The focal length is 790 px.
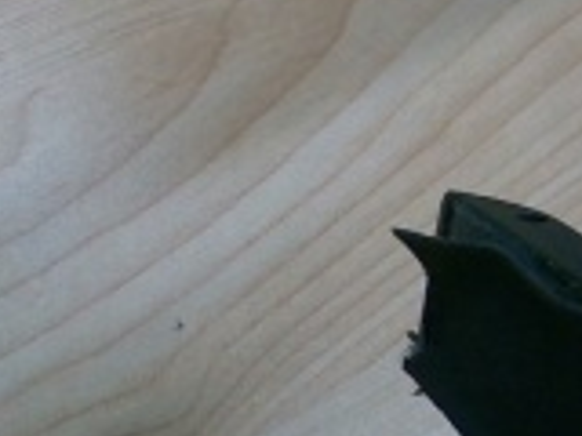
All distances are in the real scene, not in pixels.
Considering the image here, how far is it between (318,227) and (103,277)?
47mm

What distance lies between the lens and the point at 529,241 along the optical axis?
0.314 feet

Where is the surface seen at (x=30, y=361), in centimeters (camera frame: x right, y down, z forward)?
(-4.9, 2.7, 14.2)

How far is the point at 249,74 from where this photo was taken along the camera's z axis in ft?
0.60

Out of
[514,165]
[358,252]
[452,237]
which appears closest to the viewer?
[452,237]

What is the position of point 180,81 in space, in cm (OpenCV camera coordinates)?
(-2.5, -3.0, 17.6)

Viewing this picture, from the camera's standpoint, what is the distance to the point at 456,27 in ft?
0.67

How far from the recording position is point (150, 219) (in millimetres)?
161

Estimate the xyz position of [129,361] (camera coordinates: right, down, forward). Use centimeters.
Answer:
(-3.1, 2.8, 14.8)

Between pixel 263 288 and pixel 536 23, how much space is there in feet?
0.33

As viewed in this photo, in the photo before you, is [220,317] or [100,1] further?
[100,1]

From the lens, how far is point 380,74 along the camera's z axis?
0.631ft

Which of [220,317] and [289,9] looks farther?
[289,9]

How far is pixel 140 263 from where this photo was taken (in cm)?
15.7

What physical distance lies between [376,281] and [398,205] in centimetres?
1.9

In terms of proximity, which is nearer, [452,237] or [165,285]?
[452,237]

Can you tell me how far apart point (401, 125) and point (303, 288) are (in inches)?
1.85

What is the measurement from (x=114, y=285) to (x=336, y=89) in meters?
0.07

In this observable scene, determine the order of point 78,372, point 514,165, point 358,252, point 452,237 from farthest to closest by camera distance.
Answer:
point 514,165 → point 358,252 → point 78,372 → point 452,237

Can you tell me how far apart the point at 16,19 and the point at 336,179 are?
7.9 cm

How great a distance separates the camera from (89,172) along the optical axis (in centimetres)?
16.1

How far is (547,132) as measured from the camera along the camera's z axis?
19.9 centimetres

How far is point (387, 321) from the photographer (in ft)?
0.55
